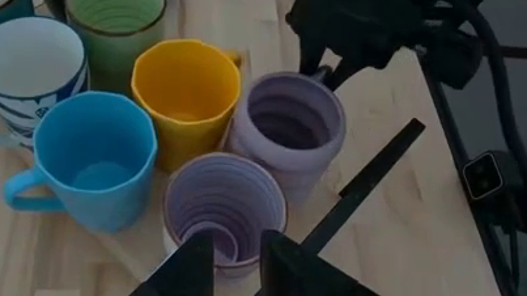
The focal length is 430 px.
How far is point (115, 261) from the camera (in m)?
0.40
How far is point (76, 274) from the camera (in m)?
0.39
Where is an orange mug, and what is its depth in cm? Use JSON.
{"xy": [185, 76], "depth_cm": 37.6}
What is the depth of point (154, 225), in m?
0.37
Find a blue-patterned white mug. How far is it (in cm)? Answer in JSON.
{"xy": [28, 56], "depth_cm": 32.2}
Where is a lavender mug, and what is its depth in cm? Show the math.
Position in the image: (289, 121)
Edges: (246, 96), (330, 162)
Span in pixels = √((330 − 246)² + (162 − 96)²) = 107 px
Physical span ≈ 8.1 cm
Distance from the camera = focal length × physical span / span in pixels = 430 × 8.1 / 107 = 32.6 cm
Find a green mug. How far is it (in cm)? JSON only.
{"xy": [120, 4], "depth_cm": 37.6}
